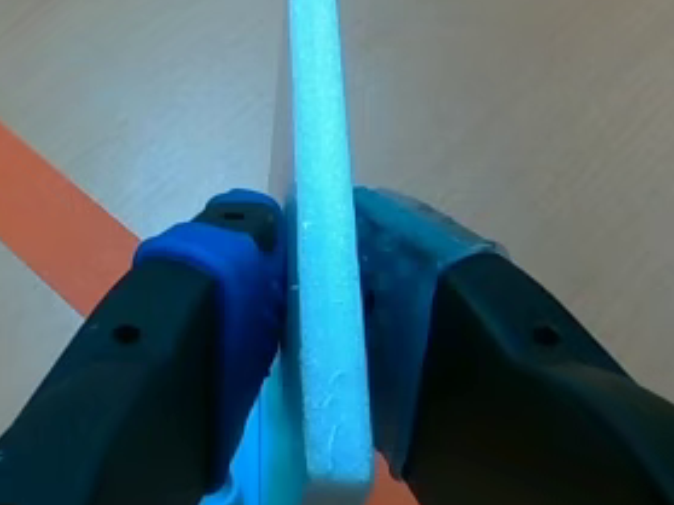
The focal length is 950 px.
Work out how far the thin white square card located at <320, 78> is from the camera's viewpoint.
9.9 centimeters
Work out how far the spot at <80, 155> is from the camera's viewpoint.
20.1 centimeters
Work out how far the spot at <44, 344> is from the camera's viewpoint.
18.0 centimeters
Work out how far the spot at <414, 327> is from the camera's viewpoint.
10.3 centimeters
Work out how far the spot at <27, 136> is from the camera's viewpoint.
20.4 centimeters
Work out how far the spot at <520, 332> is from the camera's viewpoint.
9.0 centimeters
